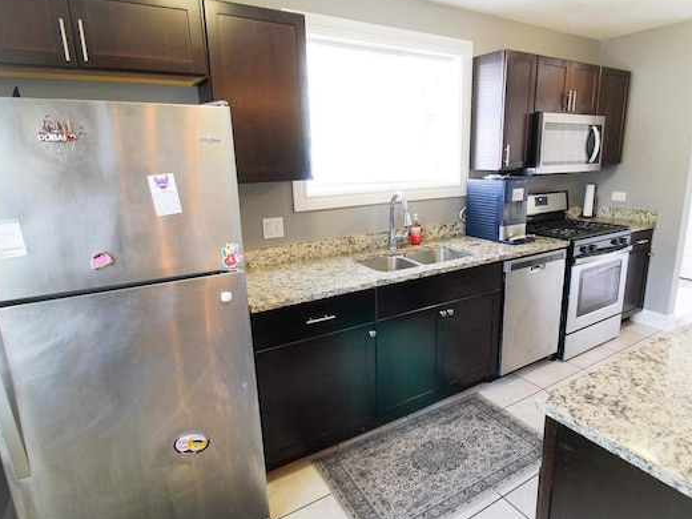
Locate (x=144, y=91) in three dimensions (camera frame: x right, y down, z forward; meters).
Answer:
(-0.94, -0.79, 2.03)

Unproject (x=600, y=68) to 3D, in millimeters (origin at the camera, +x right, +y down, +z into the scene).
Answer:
(2081, -1556, 3248)

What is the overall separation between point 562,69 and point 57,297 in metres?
3.40

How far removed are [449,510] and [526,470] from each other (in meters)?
0.48

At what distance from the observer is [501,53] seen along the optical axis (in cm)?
275

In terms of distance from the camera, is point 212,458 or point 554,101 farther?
point 554,101

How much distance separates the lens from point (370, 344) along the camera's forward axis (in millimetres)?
2126

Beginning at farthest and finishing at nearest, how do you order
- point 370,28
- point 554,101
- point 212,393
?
point 554,101 → point 370,28 → point 212,393

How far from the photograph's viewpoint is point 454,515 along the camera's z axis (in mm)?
1764

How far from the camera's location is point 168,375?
152cm

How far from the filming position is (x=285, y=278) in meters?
2.17

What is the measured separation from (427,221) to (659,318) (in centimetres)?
240

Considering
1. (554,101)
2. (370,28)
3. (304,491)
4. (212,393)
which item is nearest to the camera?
(212,393)

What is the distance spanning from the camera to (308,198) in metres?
2.52

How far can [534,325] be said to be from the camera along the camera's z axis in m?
2.78

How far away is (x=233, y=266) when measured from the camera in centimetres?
155

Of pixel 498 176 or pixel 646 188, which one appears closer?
pixel 498 176

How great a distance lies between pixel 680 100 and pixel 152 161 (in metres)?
3.88

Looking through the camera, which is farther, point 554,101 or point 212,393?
point 554,101

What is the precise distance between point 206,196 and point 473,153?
2.24m

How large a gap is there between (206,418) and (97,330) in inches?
20.2

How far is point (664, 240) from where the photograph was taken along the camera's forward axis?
336cm

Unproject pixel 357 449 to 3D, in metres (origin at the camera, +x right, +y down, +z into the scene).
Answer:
(0.07, 1.02, 2.21)
